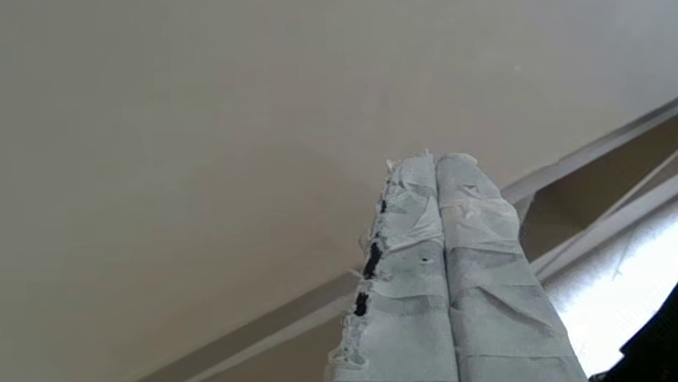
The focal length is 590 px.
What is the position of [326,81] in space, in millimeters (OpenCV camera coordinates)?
(-6, -57, 309)

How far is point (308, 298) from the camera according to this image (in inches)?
9.42

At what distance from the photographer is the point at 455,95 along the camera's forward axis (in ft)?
1.039

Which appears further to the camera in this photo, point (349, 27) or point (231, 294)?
point (349, 27)

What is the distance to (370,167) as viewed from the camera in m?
0.281

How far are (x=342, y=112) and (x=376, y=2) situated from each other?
0.306ft

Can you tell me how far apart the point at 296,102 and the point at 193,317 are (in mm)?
121

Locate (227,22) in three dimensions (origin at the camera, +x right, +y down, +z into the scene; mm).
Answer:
(-59, -90, 323)

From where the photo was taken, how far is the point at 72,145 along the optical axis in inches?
10.52

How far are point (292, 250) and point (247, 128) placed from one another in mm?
68

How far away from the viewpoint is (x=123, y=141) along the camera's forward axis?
27.1 centimetres

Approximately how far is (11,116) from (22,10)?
69 millimetres

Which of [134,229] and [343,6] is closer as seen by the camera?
[134,229]

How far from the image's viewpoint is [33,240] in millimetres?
241

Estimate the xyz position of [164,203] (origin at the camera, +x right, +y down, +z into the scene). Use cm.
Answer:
(-7.3, 0.5, 25.7)

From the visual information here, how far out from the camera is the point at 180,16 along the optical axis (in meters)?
0.319

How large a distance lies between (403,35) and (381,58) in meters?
0.026

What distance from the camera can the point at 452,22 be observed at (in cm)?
35.4

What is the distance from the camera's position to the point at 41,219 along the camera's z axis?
0.246 meters

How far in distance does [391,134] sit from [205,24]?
116mm
